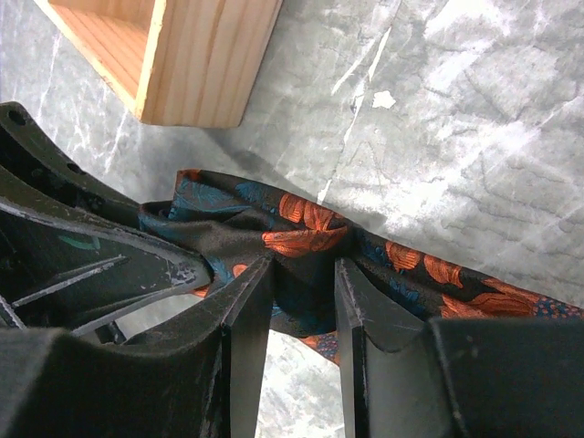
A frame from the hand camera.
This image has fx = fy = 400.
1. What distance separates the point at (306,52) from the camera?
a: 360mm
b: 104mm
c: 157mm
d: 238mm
c
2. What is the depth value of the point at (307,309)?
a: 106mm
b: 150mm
b
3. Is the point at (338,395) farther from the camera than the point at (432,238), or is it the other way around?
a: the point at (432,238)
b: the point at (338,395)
b
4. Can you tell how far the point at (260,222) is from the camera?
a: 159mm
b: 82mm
a
